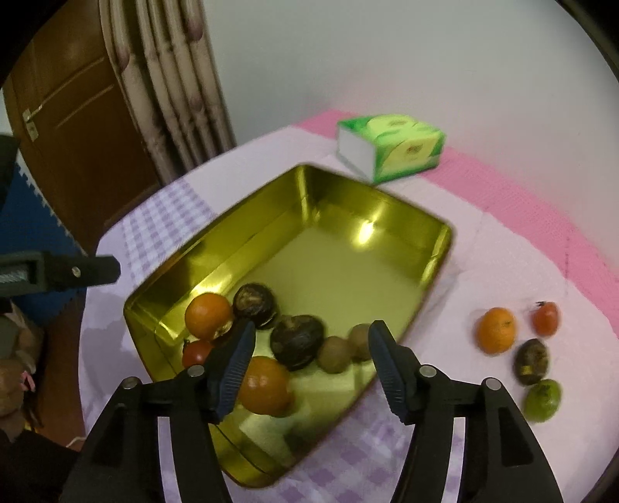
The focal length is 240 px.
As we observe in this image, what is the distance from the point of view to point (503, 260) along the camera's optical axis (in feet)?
0.661

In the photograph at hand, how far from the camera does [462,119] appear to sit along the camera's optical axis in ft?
0.985

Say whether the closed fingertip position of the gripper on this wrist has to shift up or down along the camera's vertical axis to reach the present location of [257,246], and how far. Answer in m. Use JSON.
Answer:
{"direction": "up", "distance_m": 0.053}

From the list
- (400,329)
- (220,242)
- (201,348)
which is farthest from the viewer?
(220,242)

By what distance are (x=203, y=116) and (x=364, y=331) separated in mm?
1108

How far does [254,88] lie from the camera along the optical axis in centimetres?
66.5

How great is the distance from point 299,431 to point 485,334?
158 millimetres

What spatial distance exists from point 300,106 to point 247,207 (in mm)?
542

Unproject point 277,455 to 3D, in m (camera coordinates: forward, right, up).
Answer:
(0.122, -0.023, -0.132)

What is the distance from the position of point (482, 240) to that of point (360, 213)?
14.9cm

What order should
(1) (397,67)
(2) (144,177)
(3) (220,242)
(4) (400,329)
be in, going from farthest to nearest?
(2) (144,177) → (1) (397,67) → (3) (220,242) → (4) (400,329)

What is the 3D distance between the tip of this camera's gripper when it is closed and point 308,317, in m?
0.031

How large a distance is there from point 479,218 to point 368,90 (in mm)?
367

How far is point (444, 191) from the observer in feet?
0.919

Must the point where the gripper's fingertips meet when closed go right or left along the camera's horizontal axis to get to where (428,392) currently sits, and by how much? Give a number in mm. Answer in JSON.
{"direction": "right", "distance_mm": 37}

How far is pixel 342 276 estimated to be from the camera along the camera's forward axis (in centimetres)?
20.9

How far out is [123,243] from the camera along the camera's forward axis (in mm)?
274

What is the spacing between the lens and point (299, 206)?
0.269m

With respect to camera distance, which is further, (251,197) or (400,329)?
(251,197)

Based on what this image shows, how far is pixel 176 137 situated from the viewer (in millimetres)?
808

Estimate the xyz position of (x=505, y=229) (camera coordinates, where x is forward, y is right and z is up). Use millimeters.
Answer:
(229, 250, 43)

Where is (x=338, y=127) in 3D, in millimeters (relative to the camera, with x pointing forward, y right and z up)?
(301, 40, 194)

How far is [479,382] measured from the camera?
136 mm

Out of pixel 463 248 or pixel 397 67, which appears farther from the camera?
pixel 397 67

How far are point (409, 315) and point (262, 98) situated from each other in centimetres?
83.0

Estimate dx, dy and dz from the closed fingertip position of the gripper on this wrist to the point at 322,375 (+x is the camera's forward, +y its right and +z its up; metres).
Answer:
(0.029, 0.007, -0.045)

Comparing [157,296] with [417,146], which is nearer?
[157,296]
